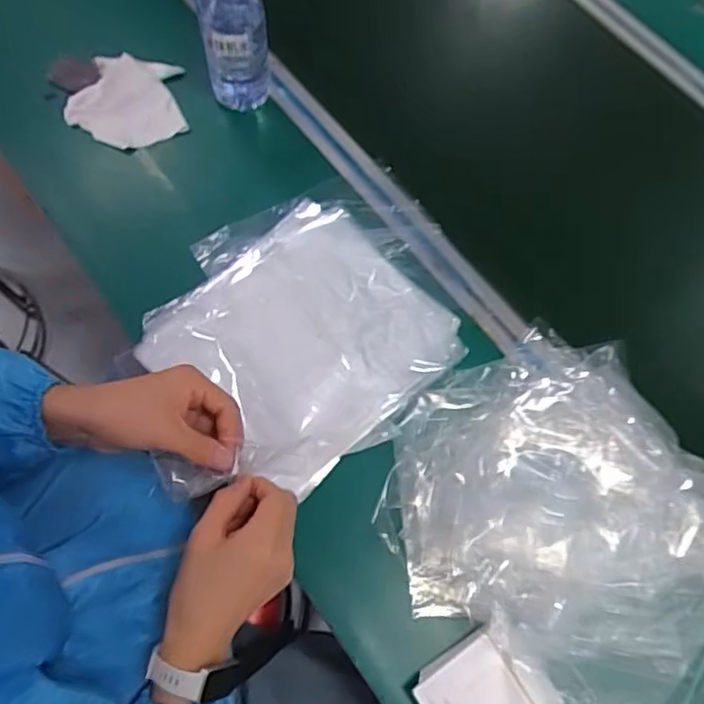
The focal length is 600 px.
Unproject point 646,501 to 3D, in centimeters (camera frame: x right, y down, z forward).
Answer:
(26.6, 13.5, 53.7)

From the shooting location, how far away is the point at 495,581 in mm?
517

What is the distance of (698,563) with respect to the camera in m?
0.527

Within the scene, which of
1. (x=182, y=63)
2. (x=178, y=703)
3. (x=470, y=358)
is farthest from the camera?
(x=182, y=63)

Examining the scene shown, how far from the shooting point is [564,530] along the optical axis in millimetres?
539

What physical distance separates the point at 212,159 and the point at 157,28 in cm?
20.8

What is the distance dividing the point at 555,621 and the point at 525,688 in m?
0.058

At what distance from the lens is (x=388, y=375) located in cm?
59.9

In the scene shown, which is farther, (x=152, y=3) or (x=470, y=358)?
(x=152, y=3)

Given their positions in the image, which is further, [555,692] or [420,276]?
[420,276]

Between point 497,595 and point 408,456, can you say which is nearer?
point 497,595

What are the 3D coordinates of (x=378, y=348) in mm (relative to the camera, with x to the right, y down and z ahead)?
(27, -3, 611)

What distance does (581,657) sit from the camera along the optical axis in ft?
1.595

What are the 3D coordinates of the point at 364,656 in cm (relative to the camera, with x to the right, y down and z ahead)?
(1.1, 26.4, 51.8)

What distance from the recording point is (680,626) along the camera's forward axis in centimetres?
49.2

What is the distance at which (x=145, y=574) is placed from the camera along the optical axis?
0.505 m

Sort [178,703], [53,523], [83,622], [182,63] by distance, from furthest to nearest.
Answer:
[182,63] > [53,523] > [83,622] > [178,703]

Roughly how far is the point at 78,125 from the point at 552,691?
2.480 feet

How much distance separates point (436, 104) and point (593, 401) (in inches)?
32.19

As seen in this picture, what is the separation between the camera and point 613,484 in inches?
21.57

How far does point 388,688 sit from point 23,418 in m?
0.368

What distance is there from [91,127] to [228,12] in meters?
0.206

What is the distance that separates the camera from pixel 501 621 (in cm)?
49.9
